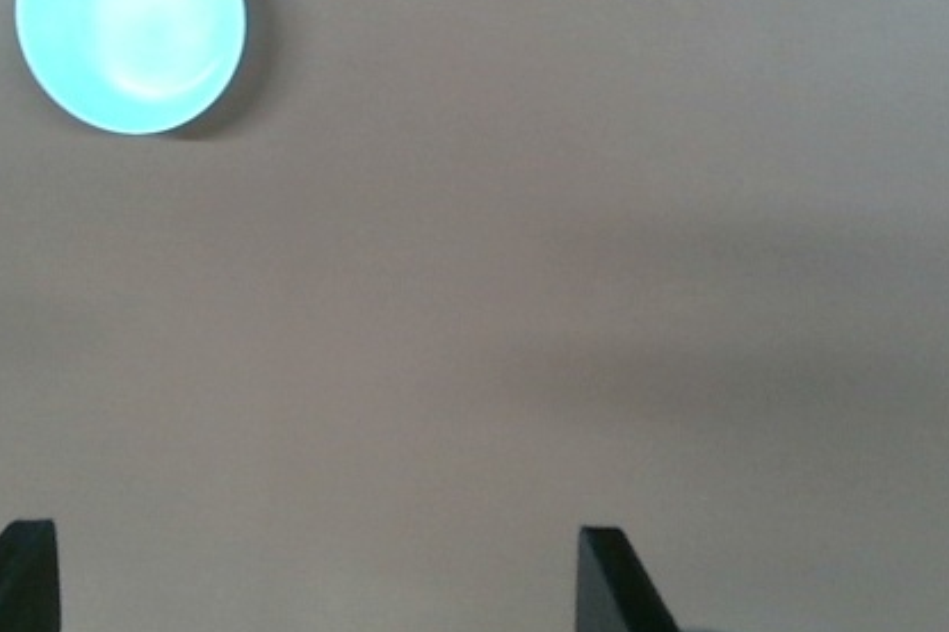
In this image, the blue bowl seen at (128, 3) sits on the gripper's left.
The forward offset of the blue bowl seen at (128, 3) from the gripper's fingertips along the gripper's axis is 34.6 centimeters.
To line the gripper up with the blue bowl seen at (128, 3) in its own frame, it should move 12.8 centimeters to the left and 14.4 centimeters up.
